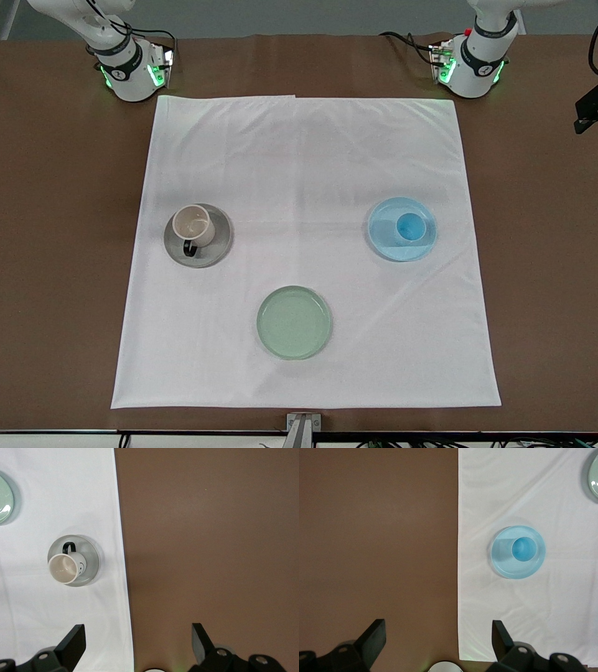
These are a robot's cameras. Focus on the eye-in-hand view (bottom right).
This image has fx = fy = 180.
Measured across, the blue plate at pixel (503,565) comes to 0.188 metres.
Measured across, the blue cup at pixel (523,549) comes to 0.076 metres.
The vector from the blue cup at pixel (523,549) to the blue plate at pixel (503,565) has a length of 0.085 metres.
The blue cup at pixel (523,549) is at a depth of 0.606 metres.
The scene depth at the blue plate at pixel (503,565) is 0.629 metres.
